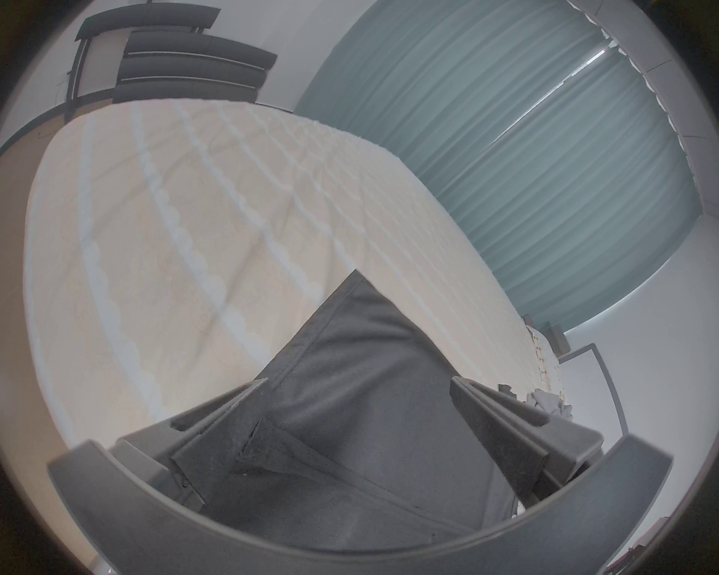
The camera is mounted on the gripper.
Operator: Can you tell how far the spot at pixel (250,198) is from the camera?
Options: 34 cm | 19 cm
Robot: 19 cm
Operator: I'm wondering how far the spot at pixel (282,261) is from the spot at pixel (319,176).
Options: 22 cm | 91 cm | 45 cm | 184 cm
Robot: 22 cm
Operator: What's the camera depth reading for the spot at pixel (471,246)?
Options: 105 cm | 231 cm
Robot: 105 cm
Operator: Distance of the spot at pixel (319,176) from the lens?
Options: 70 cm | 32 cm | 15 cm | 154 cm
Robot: 32 cm
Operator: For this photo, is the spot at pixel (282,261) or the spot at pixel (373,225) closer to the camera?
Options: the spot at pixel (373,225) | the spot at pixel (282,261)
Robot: the spot at pixel (282,261)
